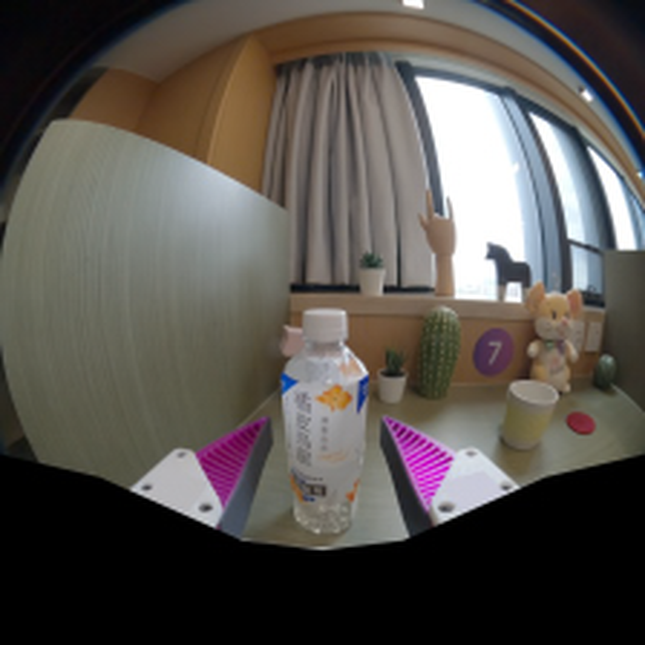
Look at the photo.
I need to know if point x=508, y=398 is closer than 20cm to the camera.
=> No.
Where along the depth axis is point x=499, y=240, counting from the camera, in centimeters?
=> 95.6cm.
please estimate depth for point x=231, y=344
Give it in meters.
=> 0.368m.
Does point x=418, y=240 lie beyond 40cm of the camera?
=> Yes.
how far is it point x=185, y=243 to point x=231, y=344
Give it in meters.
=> 0.172m.
